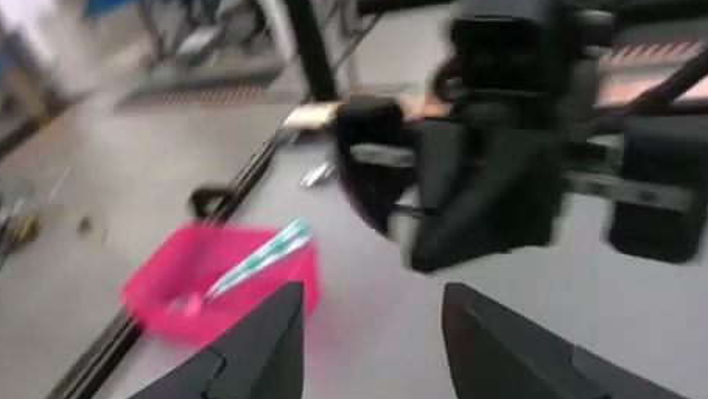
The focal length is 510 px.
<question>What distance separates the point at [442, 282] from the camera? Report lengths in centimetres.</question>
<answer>51.3 centimetres.</answer>
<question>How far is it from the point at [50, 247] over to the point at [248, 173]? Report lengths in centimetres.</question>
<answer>228.4 centimetres.</answer>
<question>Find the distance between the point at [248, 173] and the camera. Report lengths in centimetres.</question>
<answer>77.3 centimetres.</answer>
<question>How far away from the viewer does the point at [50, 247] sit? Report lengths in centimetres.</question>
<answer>253.7 centimetres.</answer>
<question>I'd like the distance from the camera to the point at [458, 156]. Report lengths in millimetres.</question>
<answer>244 millimetres.</answer>
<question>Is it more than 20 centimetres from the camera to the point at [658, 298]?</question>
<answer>Yes.</answer>
